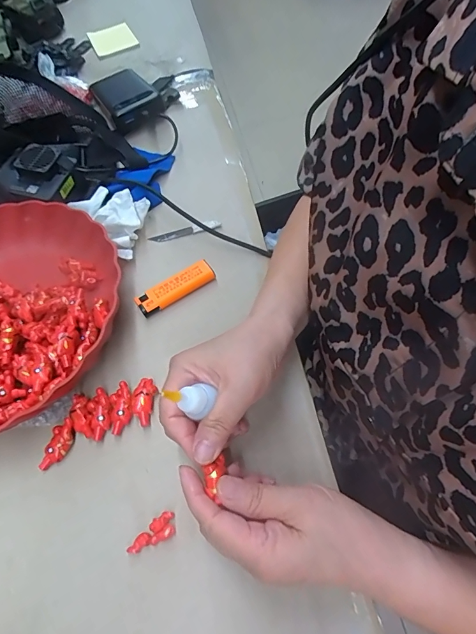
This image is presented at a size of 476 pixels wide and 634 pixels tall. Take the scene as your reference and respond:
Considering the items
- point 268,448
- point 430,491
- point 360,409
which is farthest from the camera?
point 268,448

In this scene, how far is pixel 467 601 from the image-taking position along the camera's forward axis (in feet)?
0.71

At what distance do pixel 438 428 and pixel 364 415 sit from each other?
0.07m

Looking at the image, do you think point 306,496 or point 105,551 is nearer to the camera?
point 306,496

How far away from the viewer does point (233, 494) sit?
0.777ft

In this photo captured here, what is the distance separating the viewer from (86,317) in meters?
0.36

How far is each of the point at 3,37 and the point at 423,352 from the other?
86.2 centimetres

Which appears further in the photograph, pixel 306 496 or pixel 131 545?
pixel 131 545

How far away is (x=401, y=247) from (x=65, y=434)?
289mm

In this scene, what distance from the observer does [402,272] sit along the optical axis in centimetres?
21.5

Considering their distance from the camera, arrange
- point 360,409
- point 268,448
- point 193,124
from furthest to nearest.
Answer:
point 193,124 → point 268,448 → point 360,409

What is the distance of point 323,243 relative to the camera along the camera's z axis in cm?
28.5

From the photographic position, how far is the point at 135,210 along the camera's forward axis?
421 mm

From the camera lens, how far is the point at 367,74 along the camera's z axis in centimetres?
25.1

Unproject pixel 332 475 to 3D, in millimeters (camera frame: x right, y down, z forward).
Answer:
(72, 121, 295)

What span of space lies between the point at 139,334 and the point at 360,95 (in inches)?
10.51

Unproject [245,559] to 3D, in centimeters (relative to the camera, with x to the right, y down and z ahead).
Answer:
(0.4, 13.5, 21.6)

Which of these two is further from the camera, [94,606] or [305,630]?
[94,606]

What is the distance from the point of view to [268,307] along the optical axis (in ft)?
0.99

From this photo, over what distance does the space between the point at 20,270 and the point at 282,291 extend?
0.31 meters

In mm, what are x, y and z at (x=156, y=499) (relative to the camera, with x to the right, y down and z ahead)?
(-63, 140, 296)

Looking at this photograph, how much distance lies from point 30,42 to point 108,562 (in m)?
0.89

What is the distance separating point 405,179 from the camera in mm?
215
